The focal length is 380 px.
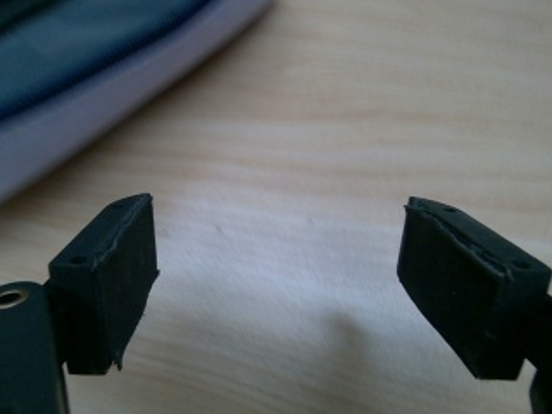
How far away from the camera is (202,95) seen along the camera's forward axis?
162 millimetres

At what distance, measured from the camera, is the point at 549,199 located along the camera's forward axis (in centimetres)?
15.1

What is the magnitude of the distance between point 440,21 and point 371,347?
183 millimetres

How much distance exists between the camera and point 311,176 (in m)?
0.144

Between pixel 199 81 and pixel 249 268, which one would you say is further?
pixel 199 81

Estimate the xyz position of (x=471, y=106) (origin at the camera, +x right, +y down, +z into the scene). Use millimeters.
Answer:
(88, -46, 176)

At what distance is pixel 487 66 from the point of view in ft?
0.632

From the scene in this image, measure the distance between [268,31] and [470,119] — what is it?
104 mm

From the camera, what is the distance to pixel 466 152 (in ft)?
0.525

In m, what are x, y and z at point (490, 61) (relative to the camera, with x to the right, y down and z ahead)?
(0.107, -0.073, 0.195)

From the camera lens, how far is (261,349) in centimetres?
10.9

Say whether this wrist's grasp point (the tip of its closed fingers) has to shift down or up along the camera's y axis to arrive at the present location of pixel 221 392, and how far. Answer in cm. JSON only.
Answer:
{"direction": "down", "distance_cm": 4.4}

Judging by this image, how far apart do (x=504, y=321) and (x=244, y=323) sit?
0.067 m

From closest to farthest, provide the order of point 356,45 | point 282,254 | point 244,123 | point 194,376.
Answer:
point 194,376 → point 282,254 → point 244,123 → point 356,45

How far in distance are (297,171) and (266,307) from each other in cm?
5.5

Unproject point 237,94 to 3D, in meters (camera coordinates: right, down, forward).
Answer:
(-0.017, -0.050, 0.164)

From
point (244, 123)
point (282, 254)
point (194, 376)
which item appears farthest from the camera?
point (244, 123)

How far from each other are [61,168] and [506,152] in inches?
6.99

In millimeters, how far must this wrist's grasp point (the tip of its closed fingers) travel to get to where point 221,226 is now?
25

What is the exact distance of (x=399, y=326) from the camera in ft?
0.385

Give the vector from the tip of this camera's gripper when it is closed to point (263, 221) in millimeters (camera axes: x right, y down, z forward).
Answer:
(-4, -1, 19)

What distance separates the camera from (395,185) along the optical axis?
0.482 ft

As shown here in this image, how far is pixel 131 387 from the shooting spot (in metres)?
0.099

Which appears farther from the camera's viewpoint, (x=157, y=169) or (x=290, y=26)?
(x=290, y=26)

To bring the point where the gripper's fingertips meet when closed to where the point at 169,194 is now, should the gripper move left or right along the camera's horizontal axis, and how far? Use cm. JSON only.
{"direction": "left", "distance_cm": 3.8}

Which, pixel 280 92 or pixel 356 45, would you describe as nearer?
pixel 280 92

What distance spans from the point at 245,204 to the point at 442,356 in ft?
0.255
